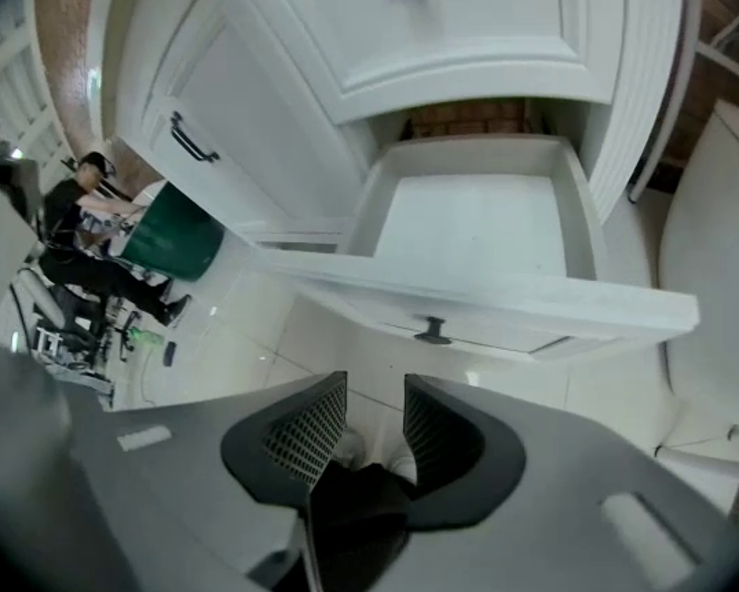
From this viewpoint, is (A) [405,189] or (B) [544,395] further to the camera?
(B) [544,395]

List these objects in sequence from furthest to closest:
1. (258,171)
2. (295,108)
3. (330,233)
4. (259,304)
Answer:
(259,304), (330,233), (258,171), (295,108)

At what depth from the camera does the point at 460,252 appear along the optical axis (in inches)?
9.11

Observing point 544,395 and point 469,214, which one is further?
point 544,395

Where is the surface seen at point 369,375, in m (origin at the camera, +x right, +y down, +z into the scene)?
(-0.001, 0.210, 0.539)

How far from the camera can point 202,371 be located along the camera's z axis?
33.03 inches

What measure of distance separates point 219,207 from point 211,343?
2.238 feet

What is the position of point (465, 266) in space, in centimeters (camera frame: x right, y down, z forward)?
(11.1, -3.3, 22.3)

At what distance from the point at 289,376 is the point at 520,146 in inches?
30.67

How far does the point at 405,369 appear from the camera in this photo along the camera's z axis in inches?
19.99

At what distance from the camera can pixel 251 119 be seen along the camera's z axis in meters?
0.217

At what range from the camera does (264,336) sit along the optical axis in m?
0.739

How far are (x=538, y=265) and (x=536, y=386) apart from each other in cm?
35.0

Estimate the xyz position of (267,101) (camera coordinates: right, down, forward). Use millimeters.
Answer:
(-135, -243, 186)

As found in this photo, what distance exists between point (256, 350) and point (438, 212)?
0.772m

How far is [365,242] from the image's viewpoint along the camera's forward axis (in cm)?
25.4

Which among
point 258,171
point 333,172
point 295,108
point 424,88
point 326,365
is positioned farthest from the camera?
point 326,365

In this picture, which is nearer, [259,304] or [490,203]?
[490,203]

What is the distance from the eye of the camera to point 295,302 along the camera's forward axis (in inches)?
28.91

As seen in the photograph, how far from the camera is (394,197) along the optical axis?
0.296 metres

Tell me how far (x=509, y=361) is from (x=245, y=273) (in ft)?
3.599

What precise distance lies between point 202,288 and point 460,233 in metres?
1.441

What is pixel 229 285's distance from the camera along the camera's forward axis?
973mm
